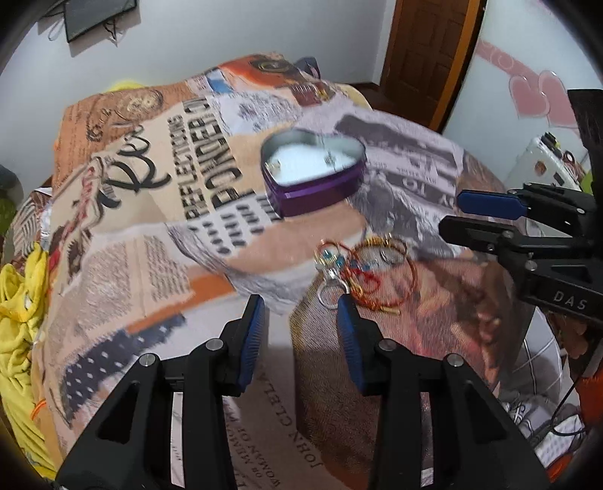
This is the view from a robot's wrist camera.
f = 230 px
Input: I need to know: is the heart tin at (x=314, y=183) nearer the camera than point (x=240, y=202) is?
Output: yes
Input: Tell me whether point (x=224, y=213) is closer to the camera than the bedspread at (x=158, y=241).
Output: no
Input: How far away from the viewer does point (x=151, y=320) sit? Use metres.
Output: 0.111 metres
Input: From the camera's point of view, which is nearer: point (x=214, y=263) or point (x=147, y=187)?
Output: point (x=214, y=263)
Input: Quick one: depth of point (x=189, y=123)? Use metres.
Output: 0.275 metres
